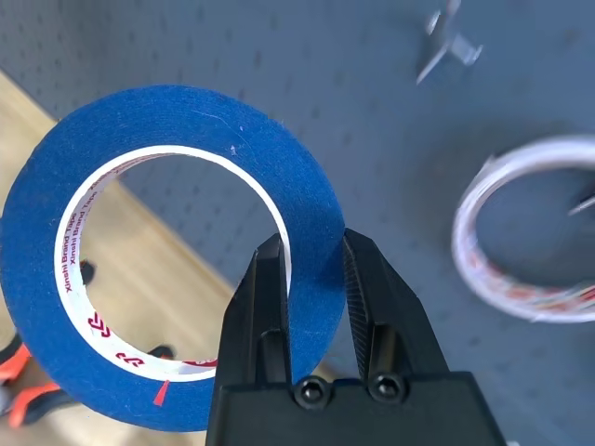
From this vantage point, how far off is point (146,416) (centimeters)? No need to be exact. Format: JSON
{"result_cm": 13}
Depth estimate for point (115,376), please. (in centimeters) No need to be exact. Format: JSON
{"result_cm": 13}
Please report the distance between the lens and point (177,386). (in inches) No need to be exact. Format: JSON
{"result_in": 5}
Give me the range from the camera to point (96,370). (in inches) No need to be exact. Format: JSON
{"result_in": 5}
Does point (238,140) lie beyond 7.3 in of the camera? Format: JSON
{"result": false}
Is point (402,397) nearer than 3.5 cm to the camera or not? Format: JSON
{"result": false}
